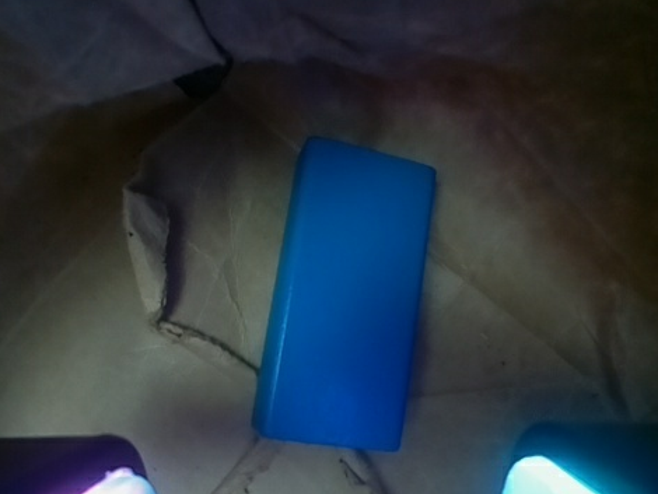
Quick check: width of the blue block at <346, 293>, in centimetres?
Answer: About 3.0 centimetres across.
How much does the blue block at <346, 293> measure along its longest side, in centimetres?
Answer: Looks like 6.1 centimetres.
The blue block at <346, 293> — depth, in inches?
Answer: Looks like 3.6 inches.
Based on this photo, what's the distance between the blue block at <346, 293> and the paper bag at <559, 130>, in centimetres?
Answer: I get 7.4 centimetres.
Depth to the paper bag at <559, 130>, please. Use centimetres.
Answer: Maybe 11.5 centimetres.
